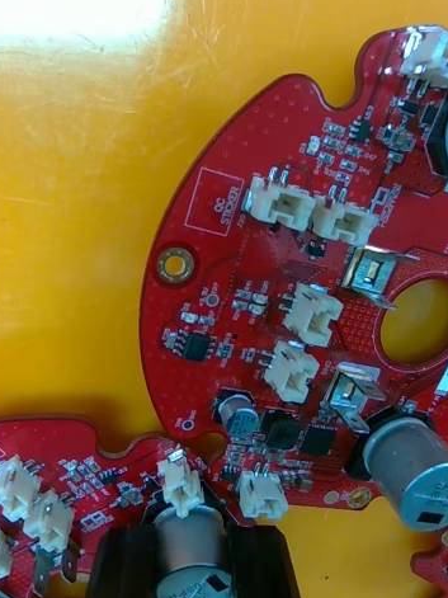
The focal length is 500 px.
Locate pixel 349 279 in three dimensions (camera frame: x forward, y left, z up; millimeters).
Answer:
(89, -22, 3)

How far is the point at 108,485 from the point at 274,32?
0.285 feet

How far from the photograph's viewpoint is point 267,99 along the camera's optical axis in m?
0.08

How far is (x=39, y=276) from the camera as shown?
0.293 feet

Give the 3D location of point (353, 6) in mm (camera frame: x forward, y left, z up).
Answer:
(82, -21, 47)

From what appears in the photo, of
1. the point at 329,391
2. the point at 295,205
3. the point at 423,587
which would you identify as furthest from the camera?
the point at 423,587

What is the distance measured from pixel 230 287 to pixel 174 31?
4.2cm

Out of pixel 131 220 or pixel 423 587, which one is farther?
pixel 423 587

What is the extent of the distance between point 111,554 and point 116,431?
23 millimetres

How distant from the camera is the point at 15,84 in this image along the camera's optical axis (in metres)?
0.08

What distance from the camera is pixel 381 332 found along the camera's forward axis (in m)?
0.10

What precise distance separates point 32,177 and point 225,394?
5.1 centimetres

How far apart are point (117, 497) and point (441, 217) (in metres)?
0.08

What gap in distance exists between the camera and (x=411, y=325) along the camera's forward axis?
0.10m

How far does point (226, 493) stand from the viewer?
0.10m

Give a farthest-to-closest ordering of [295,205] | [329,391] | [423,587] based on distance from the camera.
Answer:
1. [423,587]
2. [329,391]
3. [295,205]

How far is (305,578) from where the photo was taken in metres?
0.12

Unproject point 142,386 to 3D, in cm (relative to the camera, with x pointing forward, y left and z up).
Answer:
(9.9, 1.6, -1.8)

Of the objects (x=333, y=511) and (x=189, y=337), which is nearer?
(x=189, y=337)

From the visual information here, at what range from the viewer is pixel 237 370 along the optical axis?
0.09 metres

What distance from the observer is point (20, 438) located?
0.09 m

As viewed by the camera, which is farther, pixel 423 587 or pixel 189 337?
pixel 423 587

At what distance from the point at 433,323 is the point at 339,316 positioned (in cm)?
2.3
